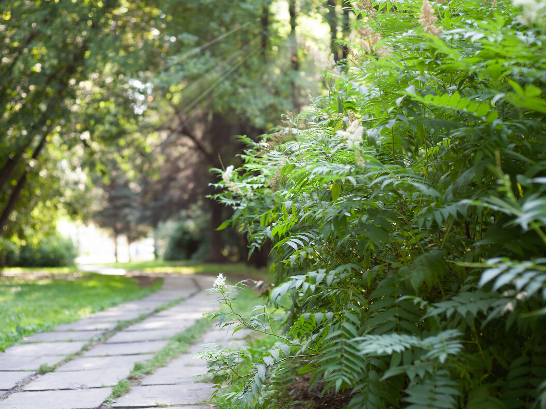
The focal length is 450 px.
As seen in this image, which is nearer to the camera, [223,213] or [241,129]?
[241,129]

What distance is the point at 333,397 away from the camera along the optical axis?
3016 mm

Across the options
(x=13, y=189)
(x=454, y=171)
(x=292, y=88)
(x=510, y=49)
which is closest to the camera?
(x=510, y=49)

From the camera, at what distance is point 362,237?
7.42 ft

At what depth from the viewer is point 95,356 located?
14.1 feet

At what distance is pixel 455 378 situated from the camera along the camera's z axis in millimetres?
1794

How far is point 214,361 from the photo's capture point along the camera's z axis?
257 centimetres

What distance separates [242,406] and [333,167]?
1361 mm

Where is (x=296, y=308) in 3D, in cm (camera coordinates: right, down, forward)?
(15, 69, 300)

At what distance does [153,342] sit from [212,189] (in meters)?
10.0

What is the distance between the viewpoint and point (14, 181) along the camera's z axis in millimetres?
13295

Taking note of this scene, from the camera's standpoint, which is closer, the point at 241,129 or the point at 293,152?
the point at 293,152

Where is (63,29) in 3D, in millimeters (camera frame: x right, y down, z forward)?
(-4498, -3759, 9507)

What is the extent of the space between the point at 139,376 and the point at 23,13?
9382 mm

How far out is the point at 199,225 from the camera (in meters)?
22.5

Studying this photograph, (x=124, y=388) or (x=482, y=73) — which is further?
(x=124, y=388)

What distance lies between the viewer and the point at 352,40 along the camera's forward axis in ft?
14.5

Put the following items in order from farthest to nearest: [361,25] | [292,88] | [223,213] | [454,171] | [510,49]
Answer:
1. [223,213]
2. [292,88]
3. [361,25]
4. [454,171]
5. [510,49]

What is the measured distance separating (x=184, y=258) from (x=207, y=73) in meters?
16.2

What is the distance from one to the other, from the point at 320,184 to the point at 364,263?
0.46 metres

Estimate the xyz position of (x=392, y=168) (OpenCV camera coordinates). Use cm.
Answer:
(52, -16, 198)

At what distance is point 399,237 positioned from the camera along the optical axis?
2.25m

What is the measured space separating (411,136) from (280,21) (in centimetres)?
829
